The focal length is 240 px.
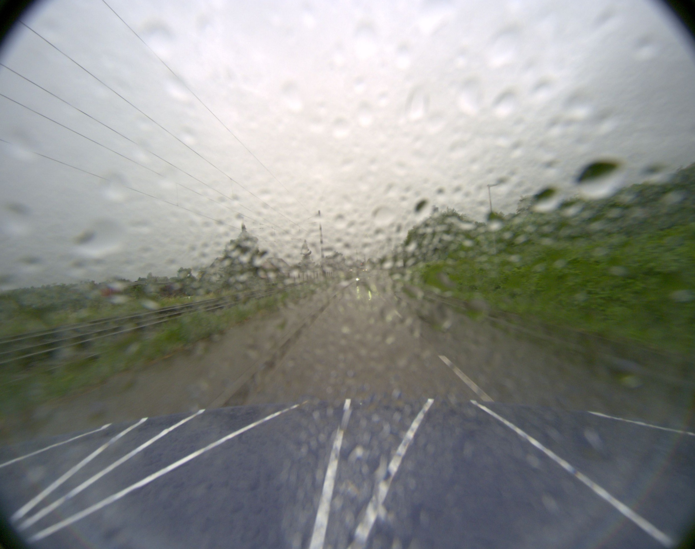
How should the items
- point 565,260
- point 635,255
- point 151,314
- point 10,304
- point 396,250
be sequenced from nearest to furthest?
1. point 635,255
2. point 565,260
3. point 151,314
4. point 10,304
5. point 396,250

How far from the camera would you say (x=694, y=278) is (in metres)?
4.29

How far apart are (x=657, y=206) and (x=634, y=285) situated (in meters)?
7.64

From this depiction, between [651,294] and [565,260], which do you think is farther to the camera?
[565,260]

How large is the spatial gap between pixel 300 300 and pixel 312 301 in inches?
51.7

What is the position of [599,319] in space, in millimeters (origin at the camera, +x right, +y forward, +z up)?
(5395, 5247, -905)

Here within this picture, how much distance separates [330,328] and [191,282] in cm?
4362

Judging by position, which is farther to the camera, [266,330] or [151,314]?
[151,314]

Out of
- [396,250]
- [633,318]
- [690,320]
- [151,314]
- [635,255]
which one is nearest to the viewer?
[690,320]

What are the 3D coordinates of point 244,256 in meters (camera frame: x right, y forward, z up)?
(-13.02, 30.43, 2.56)

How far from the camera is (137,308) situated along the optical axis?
14.1 m

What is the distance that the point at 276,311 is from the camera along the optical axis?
10458 millimetres

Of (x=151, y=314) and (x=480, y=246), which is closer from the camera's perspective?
(x=151, y=314)

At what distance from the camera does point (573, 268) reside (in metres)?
7.35

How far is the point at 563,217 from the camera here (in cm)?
1401

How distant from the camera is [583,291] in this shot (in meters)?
5.94

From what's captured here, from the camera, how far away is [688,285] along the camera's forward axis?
4.13 m

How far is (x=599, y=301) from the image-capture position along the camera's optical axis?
5406mm

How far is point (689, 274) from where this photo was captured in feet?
14.0

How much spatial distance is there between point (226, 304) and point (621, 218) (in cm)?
2153

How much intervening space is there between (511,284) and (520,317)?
7.45ft

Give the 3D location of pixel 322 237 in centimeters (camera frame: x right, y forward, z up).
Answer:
(-301, 2789, 450)

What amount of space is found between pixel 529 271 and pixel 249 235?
3062cm
